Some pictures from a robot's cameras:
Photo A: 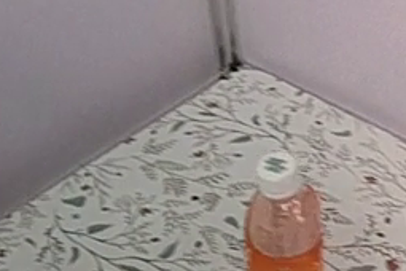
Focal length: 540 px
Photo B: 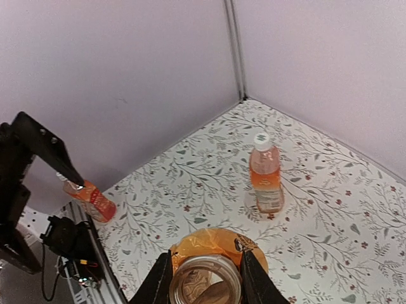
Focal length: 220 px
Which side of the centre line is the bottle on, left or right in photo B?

right

